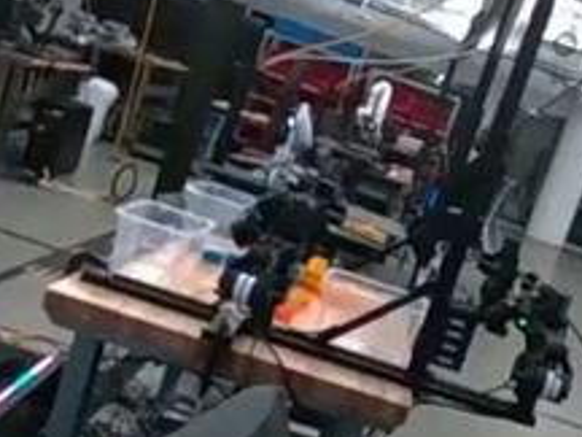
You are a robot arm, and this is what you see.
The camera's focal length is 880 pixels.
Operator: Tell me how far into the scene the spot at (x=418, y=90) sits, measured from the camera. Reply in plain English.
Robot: Measured from the camera, the spot at (x=418, y=90) is 5.37 m away.
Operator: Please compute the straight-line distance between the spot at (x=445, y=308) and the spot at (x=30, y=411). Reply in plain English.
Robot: The straight-line distance between the spot at (x=445, y=308) and the spot at (x=30, y=411) is 0.97 m.
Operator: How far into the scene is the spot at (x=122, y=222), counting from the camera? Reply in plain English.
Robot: From where the picture was taken, the spot at (x=122, y=222) is about 2.14 m away.
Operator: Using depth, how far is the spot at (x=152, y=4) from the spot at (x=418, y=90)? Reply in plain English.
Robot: A straight line from the spot at (x=152, y=4) to the spot at (x=418, y=90) would be 1.86 m long.
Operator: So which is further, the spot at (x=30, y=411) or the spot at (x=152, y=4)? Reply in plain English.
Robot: Of the two, the spot at (x=30, y=411) and the spot at (x=152, y=4), the farther is the spot at (x=152, y=4).
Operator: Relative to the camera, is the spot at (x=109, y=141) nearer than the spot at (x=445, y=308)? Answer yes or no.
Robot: No
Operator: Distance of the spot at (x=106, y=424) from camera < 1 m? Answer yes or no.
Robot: No
